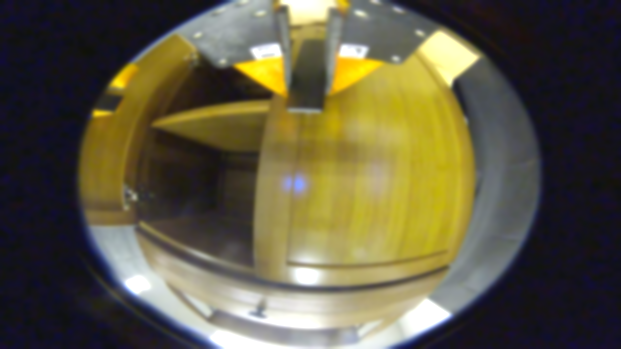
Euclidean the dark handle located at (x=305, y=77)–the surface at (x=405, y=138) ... 115 mm
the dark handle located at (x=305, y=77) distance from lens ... 99 mm
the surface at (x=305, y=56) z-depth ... 99 mm
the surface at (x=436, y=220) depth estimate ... 124 mm
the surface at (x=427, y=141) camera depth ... 132 mm
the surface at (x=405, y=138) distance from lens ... 134 mm
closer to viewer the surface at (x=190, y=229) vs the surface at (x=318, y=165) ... the surface at (x=318, y=165)
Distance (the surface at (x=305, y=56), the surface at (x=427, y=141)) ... 156 mm
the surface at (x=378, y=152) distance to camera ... 135 mm
